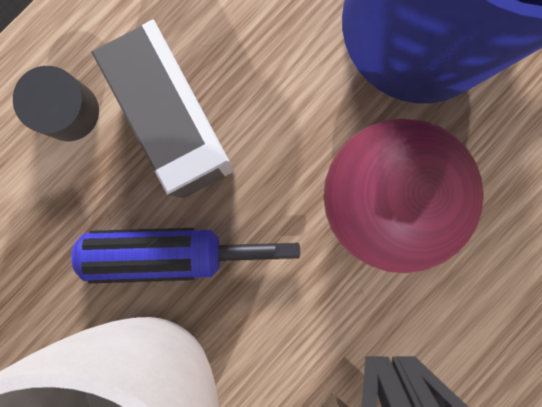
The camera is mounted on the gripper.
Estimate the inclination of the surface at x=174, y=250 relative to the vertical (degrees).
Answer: 80
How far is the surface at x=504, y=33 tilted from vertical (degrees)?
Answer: 0
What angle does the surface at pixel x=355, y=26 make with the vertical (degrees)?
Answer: 0
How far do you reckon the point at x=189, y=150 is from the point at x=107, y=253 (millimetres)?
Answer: 54
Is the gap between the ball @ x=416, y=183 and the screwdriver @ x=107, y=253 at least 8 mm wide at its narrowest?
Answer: yes
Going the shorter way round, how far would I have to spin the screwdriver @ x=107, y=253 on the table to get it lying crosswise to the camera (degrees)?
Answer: 2
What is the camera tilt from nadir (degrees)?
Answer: 2
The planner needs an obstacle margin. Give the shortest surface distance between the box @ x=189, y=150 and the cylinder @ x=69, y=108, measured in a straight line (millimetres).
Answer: 13
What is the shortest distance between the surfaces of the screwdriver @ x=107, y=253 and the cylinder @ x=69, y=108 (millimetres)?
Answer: 39
